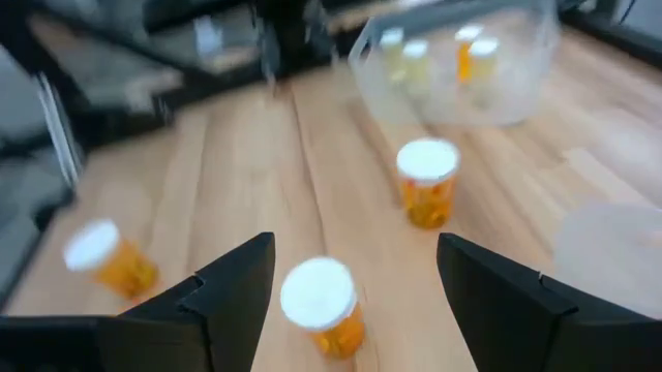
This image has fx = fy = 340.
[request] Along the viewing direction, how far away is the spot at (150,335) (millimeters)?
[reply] The spot at (150,335) sits about 44mm away.
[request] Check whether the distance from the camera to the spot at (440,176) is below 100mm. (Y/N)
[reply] N.
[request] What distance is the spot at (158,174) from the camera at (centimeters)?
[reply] 44.4cm from the camera.
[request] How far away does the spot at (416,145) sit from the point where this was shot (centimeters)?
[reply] 26.8cm or so.
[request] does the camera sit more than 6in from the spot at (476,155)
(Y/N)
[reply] Y.
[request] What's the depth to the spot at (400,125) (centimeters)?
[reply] 39.3cm.
